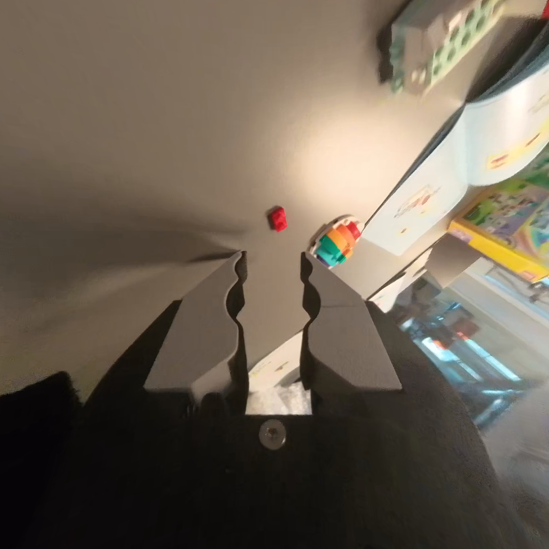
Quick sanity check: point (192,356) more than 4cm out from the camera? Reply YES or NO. YES
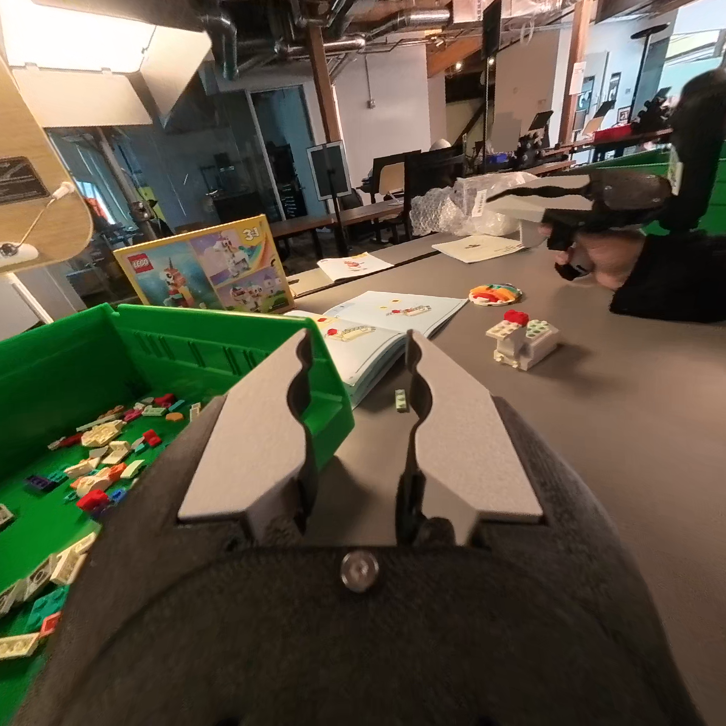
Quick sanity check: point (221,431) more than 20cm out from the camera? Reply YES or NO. NO
